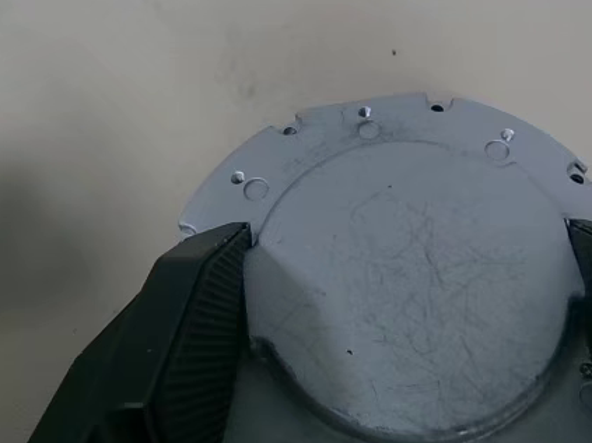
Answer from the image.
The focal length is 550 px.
* **the spot at pixel (189, 225) depth value:** 10.4 cm
* **the spot at pixel (438, 119)–the spot at pixel (587, 376) distance:** 5.4 cm
* **more remote of the spot at pixel (438, 119) and the spot at pixel (329, 354):** the spot at pixel (438, 119)
* **the spot at pixel (286, 296) camera range:** 9.1 cm
* **nearer the camera, the spot at pixel (587, 376) or the spot at pixel (256, 115):** the spot at pixel (587, 376)
* **the spot at pixel (44, 207) camera depth:** 16.3 cm
